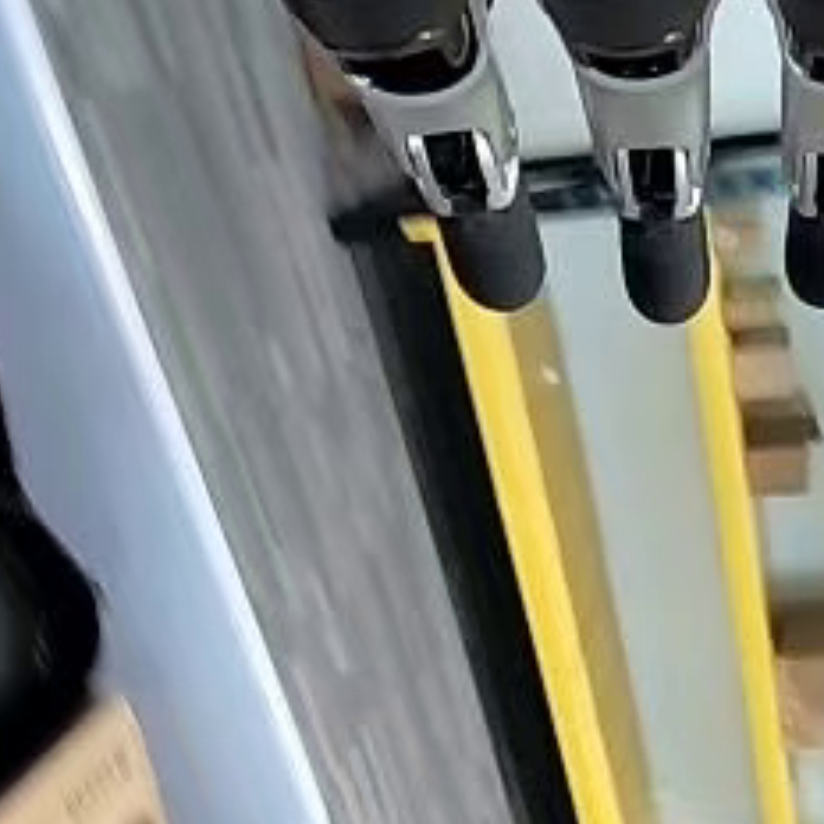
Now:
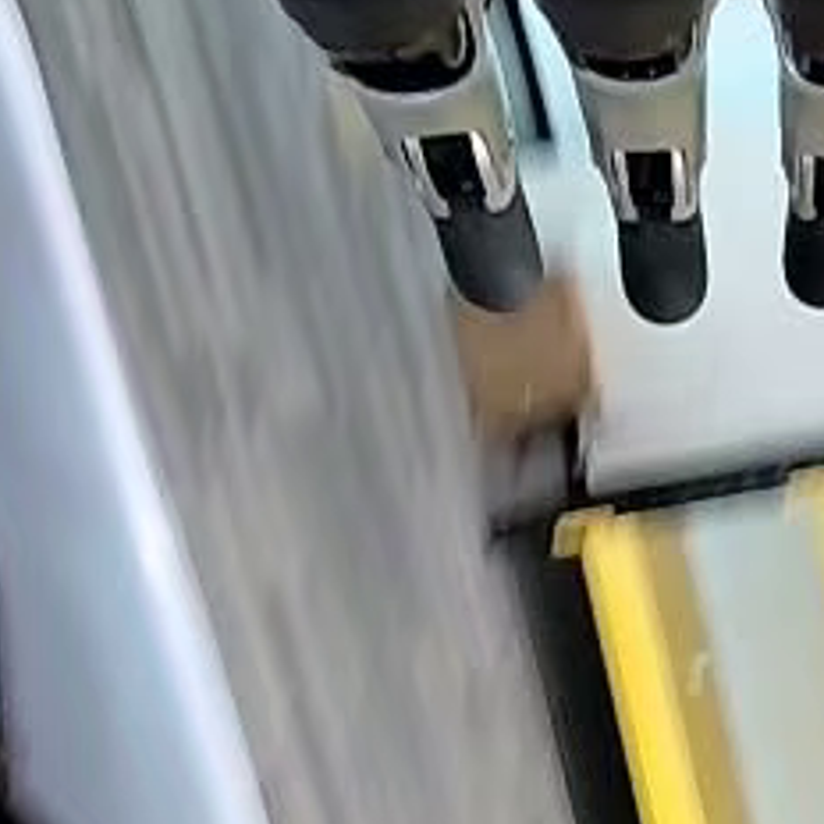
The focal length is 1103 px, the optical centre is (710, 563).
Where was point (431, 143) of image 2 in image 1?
on the gripper
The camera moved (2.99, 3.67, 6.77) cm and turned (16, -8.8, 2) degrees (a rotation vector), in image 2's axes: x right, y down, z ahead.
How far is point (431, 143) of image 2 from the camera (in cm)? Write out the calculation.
Same point in image 1: it moves with the camera, so can't triangulate
Depth by eye ≈ 13.9 cm
